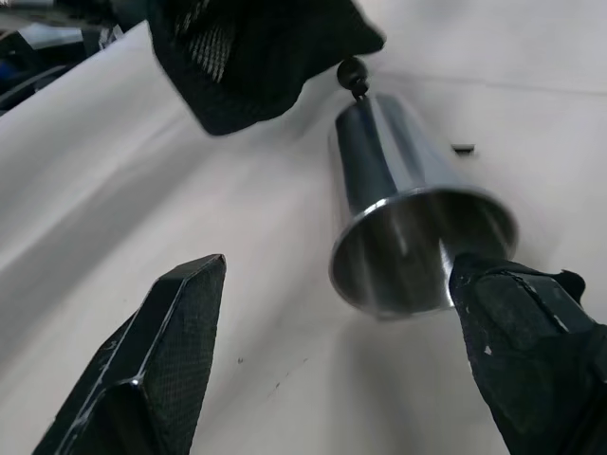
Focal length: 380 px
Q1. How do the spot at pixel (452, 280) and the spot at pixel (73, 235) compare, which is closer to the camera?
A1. spot at pixel (452, 280)

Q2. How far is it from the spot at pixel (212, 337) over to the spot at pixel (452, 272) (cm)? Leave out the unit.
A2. 6.3

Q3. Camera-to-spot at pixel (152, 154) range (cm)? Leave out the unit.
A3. 29.5

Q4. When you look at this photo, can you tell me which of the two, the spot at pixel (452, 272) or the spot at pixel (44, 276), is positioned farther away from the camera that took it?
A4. spot at pixel (44, 276)

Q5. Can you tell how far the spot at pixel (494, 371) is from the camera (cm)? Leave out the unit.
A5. 7.4

